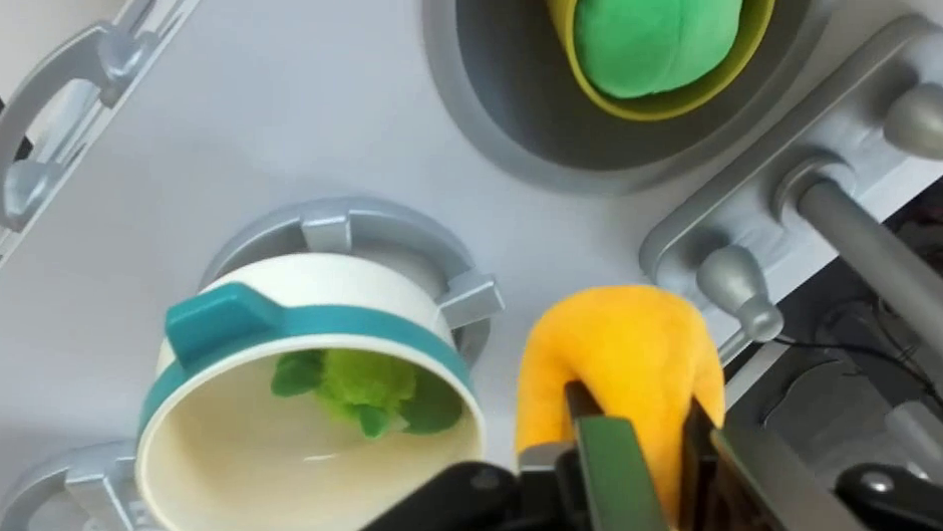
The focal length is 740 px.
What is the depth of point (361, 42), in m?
0.259
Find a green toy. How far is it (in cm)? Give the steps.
Position in the image: (656, 15)
Opposite edges: (574, 31), (737, 31)
Apparent size = 737 − 574 = 163 px
True size ≈ 5.7 cm
Depth = focal length × true size / apparent size = 740 × 5.7 / 163 = 25.9 cm
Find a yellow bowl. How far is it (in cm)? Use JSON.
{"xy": [634, 107], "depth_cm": 27.8}
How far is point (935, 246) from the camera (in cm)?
218.5
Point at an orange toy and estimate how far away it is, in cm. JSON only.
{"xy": [620, 338], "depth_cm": 15.3}
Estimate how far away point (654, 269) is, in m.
0.343
